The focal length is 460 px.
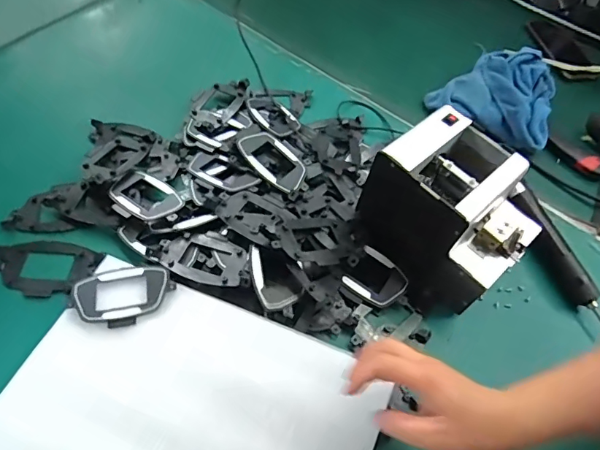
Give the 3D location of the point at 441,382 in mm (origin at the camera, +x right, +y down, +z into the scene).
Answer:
(113, 125, 368)

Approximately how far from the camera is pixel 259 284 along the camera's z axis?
20.54 inches

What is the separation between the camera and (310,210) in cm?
59.2

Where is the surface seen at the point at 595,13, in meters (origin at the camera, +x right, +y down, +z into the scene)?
(0.570, -0.407, 0.891)

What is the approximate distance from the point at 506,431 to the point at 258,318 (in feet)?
0.84

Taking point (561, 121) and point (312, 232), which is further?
point (561, 121)

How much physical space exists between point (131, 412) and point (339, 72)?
91.5 centimetres

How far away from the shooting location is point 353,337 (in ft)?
1.73

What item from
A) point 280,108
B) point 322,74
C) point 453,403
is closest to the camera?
point 453,403

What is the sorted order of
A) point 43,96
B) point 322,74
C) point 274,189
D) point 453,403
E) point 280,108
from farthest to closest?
point 43,96 > point 322,74 > point 280,108 > point 274,189 > point 453,403

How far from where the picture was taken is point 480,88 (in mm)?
746

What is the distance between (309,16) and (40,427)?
3.086ft

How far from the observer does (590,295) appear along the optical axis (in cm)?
57.9

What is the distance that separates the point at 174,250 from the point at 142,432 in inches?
7.88

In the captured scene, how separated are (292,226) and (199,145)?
19.5 cm

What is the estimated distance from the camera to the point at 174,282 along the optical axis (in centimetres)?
52.4

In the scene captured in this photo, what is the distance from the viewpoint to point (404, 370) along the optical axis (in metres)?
0.38

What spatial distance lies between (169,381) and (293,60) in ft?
1.86

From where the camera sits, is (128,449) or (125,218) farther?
(125,218)

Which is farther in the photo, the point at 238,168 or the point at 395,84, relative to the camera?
the point at 395,84

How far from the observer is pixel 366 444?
1.471 ft

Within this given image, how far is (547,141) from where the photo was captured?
0.72 meters

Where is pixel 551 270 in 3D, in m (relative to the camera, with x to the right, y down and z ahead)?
(0.320, 0.058, 0.590)
